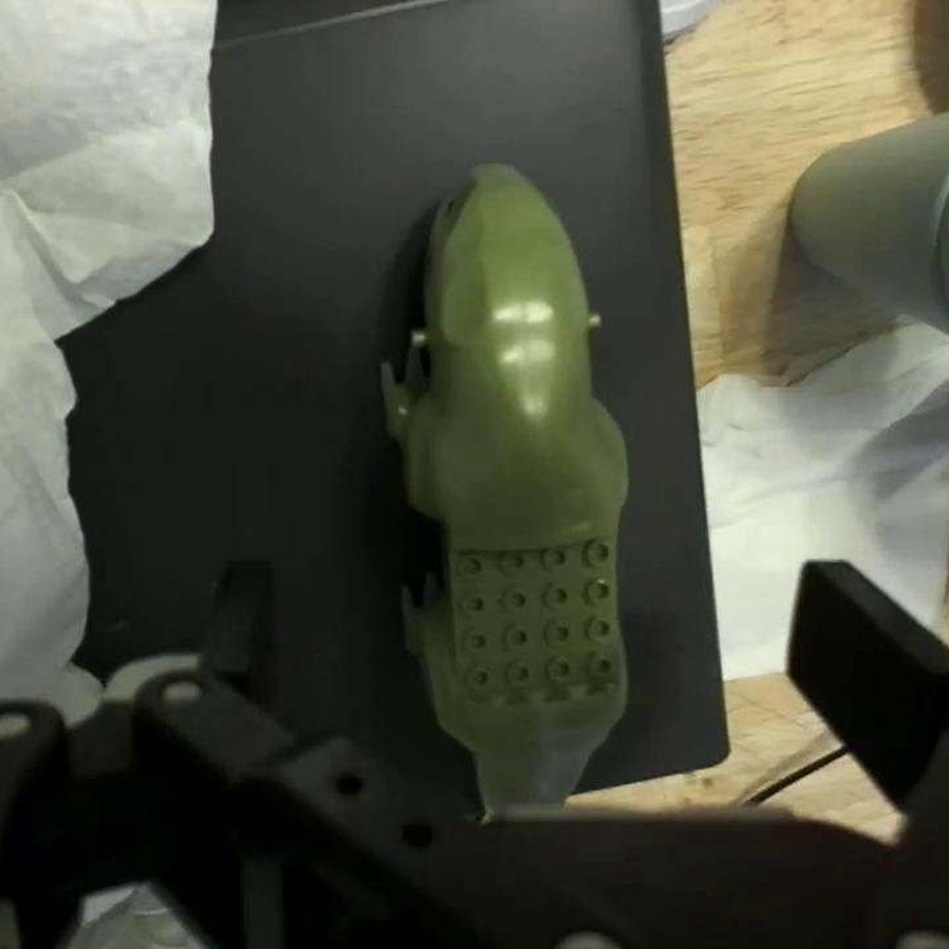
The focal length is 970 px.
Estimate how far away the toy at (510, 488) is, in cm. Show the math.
Physical size ≈ 4.5 cm
Edges: (407, 498), (626, 477)
Size in the image = sqrt((626 - 407)^2 + (498 - 477)^2) = 220 px
Distance from the camera = focal length * physical size / size in the image = 970 * 4.5 / 220 = 19.8 cm
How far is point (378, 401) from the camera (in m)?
0.228
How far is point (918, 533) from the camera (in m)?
0.479
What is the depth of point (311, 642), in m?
0.247
